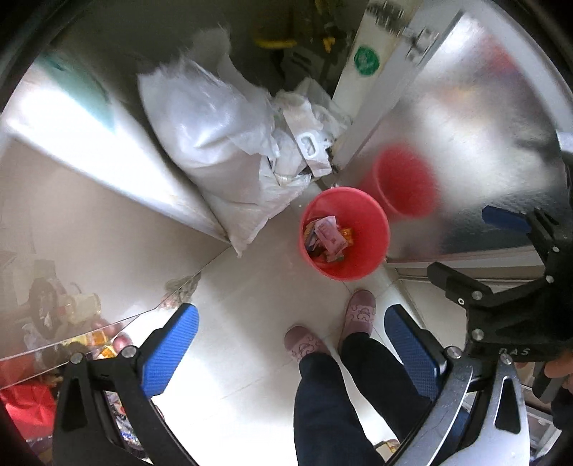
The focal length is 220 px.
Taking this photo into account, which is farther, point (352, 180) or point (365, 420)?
point (365, 420)

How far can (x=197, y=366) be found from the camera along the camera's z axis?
63.1 centimetres

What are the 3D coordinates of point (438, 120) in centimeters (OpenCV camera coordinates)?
(20.1, -16.2, 21.1)

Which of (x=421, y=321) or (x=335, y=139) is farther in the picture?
(x=421, y=321)

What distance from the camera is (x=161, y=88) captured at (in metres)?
0.188

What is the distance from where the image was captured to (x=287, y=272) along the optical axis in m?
0.683

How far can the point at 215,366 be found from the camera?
2.089ft

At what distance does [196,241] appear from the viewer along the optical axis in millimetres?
376

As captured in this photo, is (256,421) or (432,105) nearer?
(432,105)

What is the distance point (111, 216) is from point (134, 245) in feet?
0.271

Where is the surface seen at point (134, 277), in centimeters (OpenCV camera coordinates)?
(-25.3, 6.1, 28.6)

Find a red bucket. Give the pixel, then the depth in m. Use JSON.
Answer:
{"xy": [346, 233], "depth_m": 0.645}

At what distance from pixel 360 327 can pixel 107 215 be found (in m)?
0.669

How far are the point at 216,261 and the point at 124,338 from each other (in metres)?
0.509

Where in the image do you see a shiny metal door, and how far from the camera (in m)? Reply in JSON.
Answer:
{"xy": [466, 151], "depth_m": 0.203}

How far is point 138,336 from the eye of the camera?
62.1 centimetres

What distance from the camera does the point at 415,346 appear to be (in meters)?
0.071

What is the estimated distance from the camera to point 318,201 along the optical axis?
0.500 metres

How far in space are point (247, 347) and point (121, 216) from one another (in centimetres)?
62.3
